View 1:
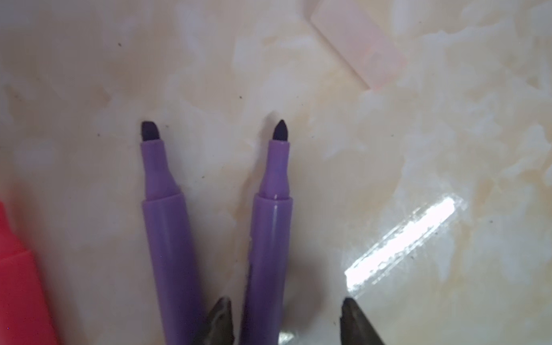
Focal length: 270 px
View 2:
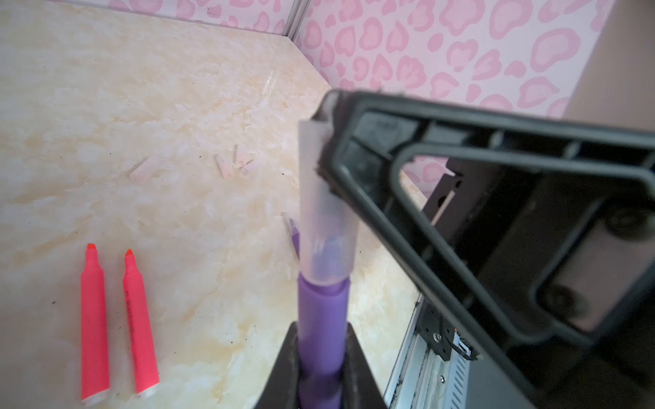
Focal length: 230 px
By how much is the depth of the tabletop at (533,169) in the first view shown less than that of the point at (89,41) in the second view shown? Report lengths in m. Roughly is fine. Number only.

0.23

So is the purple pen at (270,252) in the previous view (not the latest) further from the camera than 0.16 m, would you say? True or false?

false

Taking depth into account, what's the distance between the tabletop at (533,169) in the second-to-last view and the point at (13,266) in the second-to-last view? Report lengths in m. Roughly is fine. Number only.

0.20

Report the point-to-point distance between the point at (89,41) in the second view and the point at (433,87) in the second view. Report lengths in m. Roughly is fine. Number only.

0.69

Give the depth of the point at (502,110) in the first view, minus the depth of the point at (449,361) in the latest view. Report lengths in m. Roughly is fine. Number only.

-0.28

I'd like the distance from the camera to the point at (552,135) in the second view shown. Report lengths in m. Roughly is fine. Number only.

0.05

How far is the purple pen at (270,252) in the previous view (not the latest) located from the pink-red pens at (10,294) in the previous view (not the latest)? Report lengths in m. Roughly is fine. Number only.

0.09

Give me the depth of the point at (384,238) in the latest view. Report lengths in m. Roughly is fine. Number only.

0.05

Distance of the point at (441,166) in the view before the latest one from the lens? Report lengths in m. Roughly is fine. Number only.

0.11

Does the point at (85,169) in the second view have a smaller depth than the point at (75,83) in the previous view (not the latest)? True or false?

false

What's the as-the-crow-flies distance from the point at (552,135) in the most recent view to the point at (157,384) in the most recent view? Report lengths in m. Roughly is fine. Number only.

0.29

